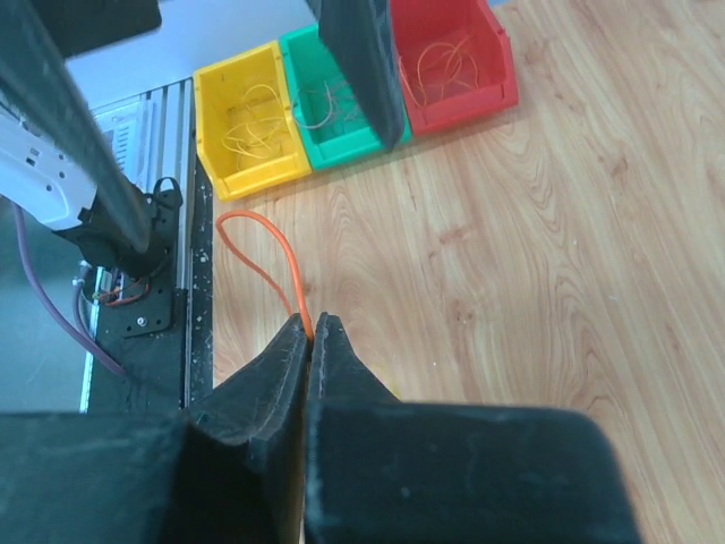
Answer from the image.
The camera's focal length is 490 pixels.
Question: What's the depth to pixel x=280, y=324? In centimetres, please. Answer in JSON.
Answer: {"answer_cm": 53.0}

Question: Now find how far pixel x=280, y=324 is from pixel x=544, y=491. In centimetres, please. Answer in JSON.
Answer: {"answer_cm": 51.2}

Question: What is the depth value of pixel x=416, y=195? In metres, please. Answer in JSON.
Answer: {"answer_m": 0.559}

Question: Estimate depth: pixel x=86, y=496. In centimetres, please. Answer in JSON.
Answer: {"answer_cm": 2.9}

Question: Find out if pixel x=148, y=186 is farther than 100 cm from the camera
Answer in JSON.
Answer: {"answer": false}

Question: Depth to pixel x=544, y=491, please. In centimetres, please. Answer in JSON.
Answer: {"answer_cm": 3.1}

